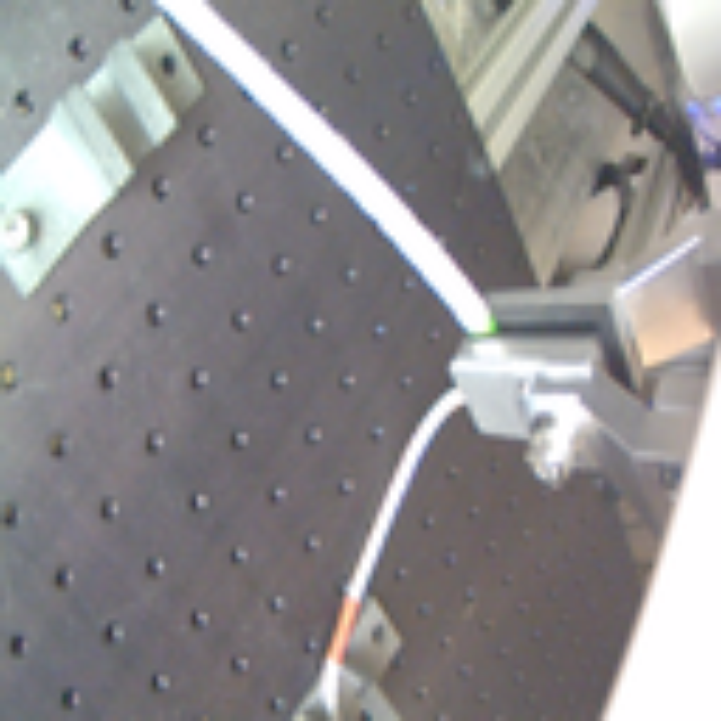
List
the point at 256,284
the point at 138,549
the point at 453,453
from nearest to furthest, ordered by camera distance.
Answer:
the point at 138,549, the point at 256,284, the point at 453,453

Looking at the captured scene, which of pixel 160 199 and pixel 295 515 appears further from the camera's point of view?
pixel 295 515

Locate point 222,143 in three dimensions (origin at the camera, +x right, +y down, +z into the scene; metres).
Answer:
(-0.052, -0.065, 0.223)

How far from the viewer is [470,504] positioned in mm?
313

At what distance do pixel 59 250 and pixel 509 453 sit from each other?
9.79 inches

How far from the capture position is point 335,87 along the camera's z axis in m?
0.256

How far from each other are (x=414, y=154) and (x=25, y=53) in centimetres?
17.9

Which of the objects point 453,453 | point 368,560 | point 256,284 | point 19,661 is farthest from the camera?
point 453,453

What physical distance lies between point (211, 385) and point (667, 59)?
599 mm

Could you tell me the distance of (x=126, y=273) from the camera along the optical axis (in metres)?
0.201

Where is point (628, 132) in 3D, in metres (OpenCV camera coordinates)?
(0.351, -0.226, 0.704)

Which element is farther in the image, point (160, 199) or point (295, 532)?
point (295, 532)

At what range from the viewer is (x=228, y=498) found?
228 mm

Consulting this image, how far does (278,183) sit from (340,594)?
13.7 centimetres

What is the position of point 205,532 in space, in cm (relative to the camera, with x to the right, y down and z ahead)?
(-5.8, 4.8, 22.1)

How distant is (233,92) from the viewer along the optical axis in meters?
0.225

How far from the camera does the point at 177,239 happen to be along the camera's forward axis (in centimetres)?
21.3

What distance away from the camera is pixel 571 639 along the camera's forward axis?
15.06 inches

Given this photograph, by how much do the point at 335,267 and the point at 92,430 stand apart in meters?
0.115

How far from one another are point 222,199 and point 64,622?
131mm

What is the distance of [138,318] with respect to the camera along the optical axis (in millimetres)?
204

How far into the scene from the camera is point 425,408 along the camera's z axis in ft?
0.959

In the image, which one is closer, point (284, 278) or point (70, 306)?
point (70, 306)
